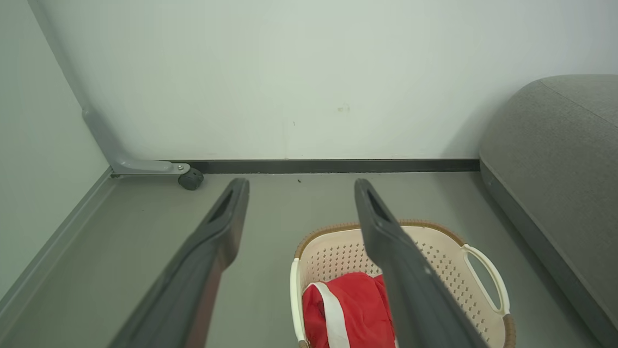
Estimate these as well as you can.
Input: is the spot at pixel [511, 183] further away than 100cm from cam
True or false?
Output: false
Input: Depth of the spot at pixel [573, 81] from the viewer? Answer in cm.
Output: 53.3cm
Input: Taking depth into account, what's the distance between the spot at pixel [206, 195] and the spot at pixel [238, 10]? Answer in cm.
Output: 45.8cm
Input: What is the distance between the camera and the spot at pixel [401, 309]? Answer in cm.
Output: 7.3cm
Input: Give the depth of the spot at pixel [266, 1] relative to the camera. Answer in cm.
Output: 52.2cm
Input: what is distance of the spot at pixel [206, 195] to the camera
Answer in cm.
Output: 72.2cm
Input: How far do you reckon the spot at pixel [401, 309] is from the spot at pixel [573, 81]? Answer in cm.
Output: 73.0cm
